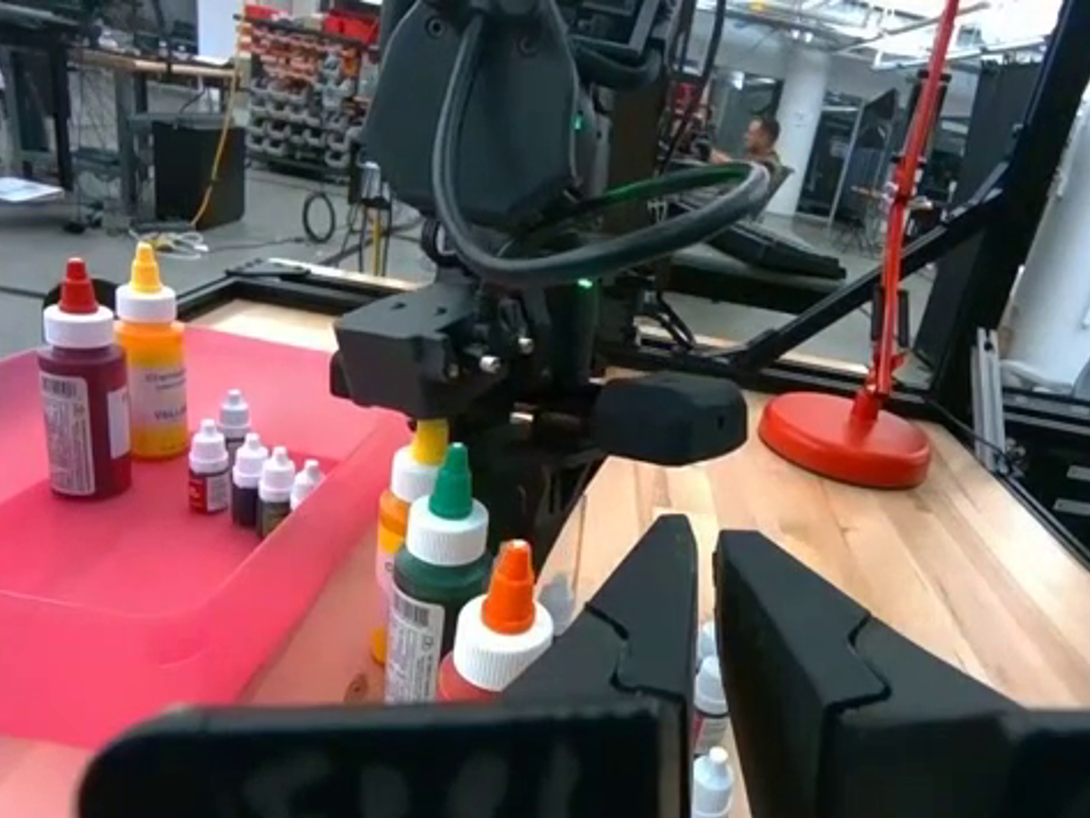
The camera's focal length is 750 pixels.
Okay, and how long is the red bottle at pixel column 81, row 360? Roughly is fine. Reply in plain English.

Roughly 12 centimetres at its longest.

Could you tell me how far apart the orange cap at pixel column 508, row 614 and the yellow bottle at pixel column 148, row 330 really are? Roughly is fine. Reply in plain English.

roughly 32 centimetres

depth check: the orange cap at pixel column 508, row 614 vs the red bottle at pixel column 81, row 360, which is farther
Reply in plain English.

The red bottle is more distant.

